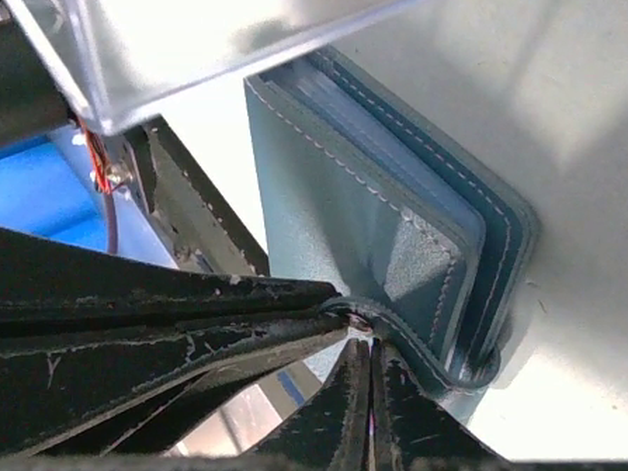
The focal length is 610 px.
* **the wallet end-to-end length:** 7.0 cm
* **the wallet distance from lens:** 11.1 cm
